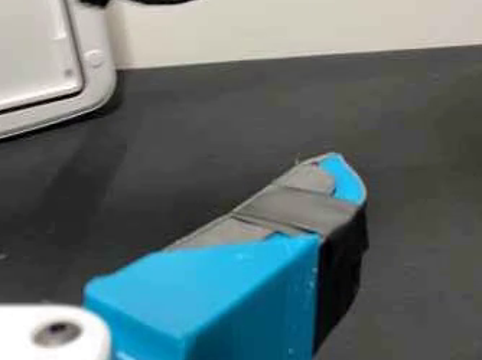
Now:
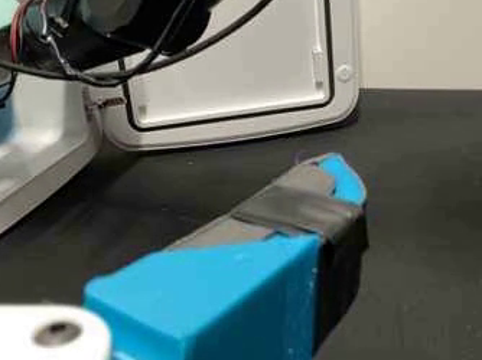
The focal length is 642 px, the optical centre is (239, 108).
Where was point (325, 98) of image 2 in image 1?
[76, 87]
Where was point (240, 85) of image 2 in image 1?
out of view
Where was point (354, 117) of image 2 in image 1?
[113, 103]
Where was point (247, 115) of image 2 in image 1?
out of view
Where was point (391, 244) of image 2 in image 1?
[116, 244]
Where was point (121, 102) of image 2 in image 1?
out of view
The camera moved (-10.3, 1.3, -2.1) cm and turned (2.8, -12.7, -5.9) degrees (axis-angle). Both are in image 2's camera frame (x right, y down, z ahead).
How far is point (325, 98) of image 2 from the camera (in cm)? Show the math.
In image 1: (76, 87)
Lens distortion: small
Without the rotation = (76, 87) rotated by (-2.8, 12.7, 5.9) degrees = (223, 110)
Parallax in x = 223 - 325 = -102 px
Pixels from centre = 223 - 239 = -16 px
Depth = (focal length * move right - pixels from centre * move ahead) / parallax = (642 * (-10.3) - (-16) * (-2.1)) / (-102) = (-6612.6 - 33.6) / (-102) = -6646.2 / (-102) = 65.2 cm
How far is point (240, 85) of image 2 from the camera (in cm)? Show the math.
In image 1: out of view, so can't triangulate
Estimated depth: about 65.2 cm
